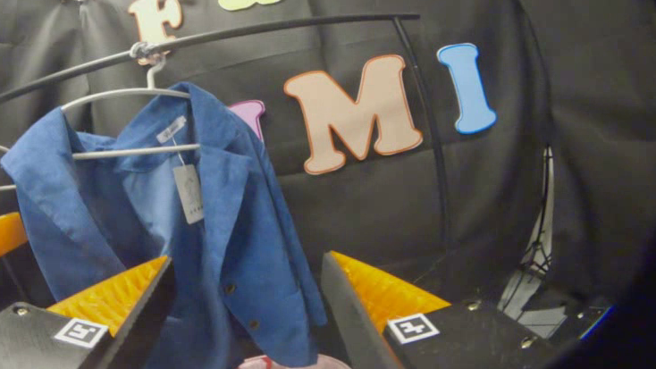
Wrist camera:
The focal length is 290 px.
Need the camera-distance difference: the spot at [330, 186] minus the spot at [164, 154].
447 mm
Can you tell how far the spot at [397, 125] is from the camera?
769 mm
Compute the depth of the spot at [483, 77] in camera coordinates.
748 mm
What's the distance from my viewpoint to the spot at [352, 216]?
813 mm
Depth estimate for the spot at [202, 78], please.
709 mm
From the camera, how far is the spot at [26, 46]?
393 mm
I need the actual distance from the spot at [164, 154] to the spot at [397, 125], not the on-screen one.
613 mm
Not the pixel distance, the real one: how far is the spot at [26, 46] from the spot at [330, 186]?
1104 mm
